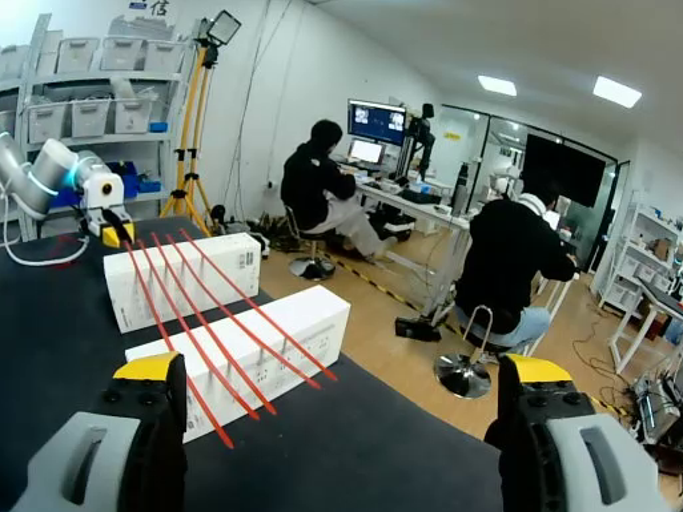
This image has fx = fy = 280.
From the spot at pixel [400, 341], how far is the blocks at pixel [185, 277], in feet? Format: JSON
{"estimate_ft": 5.0}

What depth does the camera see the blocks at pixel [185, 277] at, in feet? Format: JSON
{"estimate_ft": 1.3}

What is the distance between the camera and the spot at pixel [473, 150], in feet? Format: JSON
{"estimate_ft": 16.6}

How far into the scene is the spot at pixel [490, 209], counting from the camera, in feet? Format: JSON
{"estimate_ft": 3.8}

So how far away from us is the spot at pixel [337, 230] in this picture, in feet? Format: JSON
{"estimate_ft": 7.2}

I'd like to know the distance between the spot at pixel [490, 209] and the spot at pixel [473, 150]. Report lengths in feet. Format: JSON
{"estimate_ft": 15.8}

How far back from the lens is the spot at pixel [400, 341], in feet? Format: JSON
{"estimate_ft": 5.5}

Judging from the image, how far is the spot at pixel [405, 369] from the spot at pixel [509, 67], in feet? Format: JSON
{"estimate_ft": 12.4}

